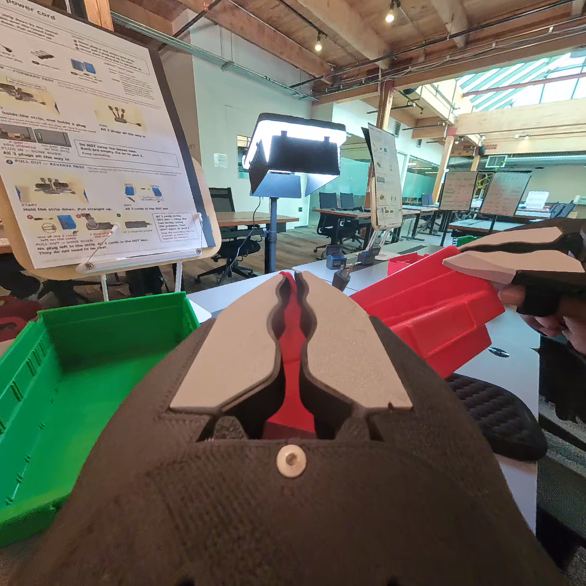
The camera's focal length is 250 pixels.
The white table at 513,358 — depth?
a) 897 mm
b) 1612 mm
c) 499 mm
c
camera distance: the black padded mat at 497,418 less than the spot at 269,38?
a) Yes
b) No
a
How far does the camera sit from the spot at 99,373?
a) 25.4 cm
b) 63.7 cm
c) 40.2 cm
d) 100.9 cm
c
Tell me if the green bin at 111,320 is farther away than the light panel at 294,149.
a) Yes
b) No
b
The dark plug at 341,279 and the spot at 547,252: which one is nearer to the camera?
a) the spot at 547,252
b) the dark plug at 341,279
a
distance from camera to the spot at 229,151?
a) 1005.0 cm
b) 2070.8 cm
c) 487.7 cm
c
